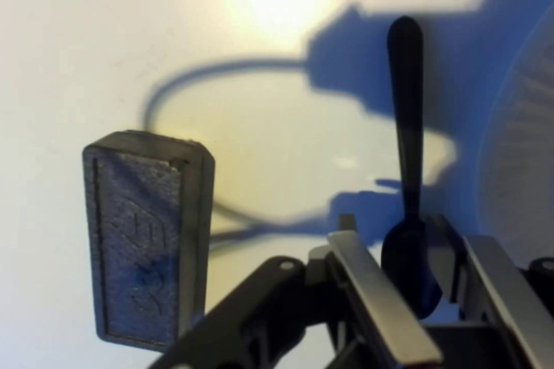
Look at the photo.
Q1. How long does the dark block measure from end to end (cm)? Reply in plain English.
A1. From one end to the other, the dark block is roughly 12.4 cm.

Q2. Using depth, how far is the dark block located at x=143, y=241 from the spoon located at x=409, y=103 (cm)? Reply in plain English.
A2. The Euclidean distance from the dark block to the spoon measures 14.8 cm.

